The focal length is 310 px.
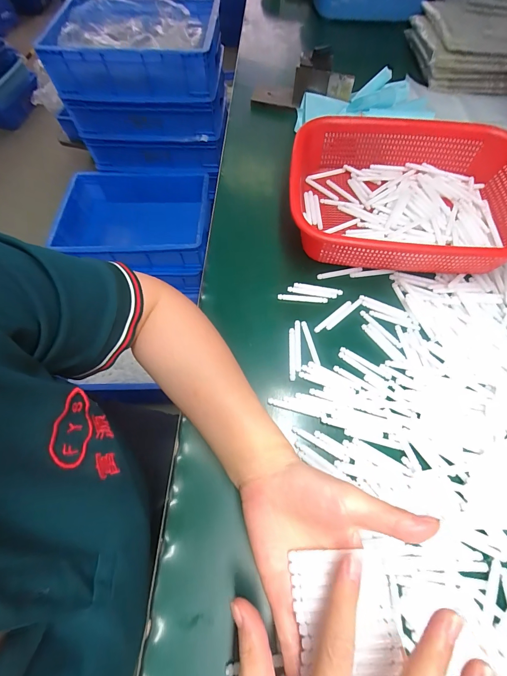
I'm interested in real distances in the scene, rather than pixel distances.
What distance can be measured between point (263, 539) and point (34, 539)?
140 millimetres

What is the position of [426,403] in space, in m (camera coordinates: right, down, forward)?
(0.174, 0.064, 0.314)

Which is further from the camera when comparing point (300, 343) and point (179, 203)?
point (179, 203)

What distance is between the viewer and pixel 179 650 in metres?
0.25

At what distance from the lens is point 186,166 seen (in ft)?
3.04

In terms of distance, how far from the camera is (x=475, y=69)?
502 millimetres

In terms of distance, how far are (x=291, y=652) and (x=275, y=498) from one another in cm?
8.6

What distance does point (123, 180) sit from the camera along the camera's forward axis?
964 mm

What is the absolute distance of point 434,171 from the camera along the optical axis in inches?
16.12

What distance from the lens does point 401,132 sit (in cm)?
38.8

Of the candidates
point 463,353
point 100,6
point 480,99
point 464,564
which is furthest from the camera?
point 100,6

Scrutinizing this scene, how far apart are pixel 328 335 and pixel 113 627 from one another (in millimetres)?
290

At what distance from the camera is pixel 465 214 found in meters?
0.39

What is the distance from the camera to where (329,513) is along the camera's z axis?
0.21 m

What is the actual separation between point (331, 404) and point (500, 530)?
170 millimetres

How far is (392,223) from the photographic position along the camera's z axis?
0.38 meters

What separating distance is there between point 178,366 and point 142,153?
2.898 ft

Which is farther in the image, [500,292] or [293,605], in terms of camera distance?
[500,292]

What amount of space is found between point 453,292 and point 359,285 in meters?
0.11

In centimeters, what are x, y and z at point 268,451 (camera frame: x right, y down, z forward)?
(1.2, 8.7, 25.1)

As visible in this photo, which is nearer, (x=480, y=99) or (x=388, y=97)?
(x=388, y=97)

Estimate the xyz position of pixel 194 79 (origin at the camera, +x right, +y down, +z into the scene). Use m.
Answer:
(-0.143, -0.628, 0.715)

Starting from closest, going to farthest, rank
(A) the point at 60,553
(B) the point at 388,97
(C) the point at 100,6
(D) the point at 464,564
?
(A) the point at 60,553 → (D) the point at 464,564 → (B) the point at 388,97 → (C) the point at 100,6
